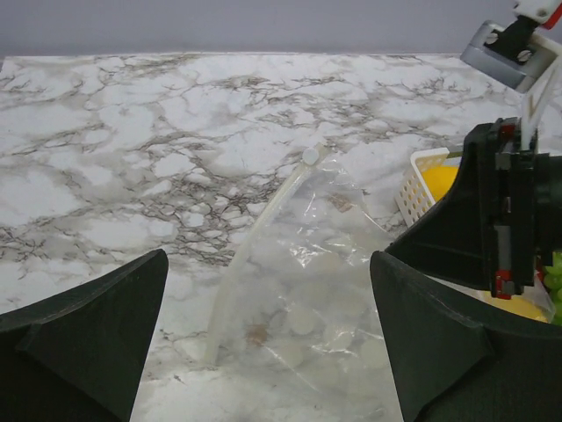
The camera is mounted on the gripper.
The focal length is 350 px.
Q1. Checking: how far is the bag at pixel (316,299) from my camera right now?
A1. about 42.9 cm

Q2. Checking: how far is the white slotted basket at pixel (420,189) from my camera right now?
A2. about 44.1 cm

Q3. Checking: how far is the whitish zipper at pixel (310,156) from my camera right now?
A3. about 32.1 cm

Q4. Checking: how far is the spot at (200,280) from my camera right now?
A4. about 42.2 cm

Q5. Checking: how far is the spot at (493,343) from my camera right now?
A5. about 6.3 cm

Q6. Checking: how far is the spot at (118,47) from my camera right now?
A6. about 60.6 cm

